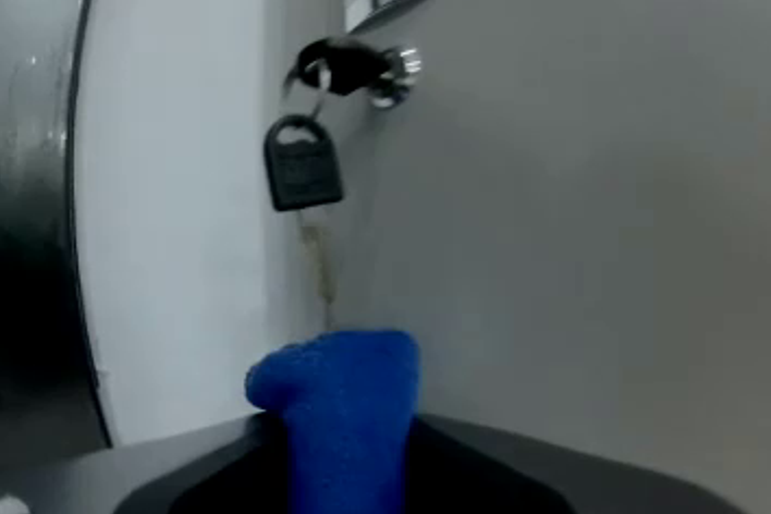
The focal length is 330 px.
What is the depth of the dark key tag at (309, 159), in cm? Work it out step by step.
Actual size ≈ 1.9 cm
Opposite edges: (266, 168), (337, 154)
Apparent size = √((337 − 266)² + (168 − 154)²) = 72 px
Depth = focal length × actual size ÷ apparent size = 330 × 1.9 ÷ 72 = 8.7 cm
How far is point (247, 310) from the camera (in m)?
0.173
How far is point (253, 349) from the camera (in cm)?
17.7
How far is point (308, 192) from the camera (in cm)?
8.4
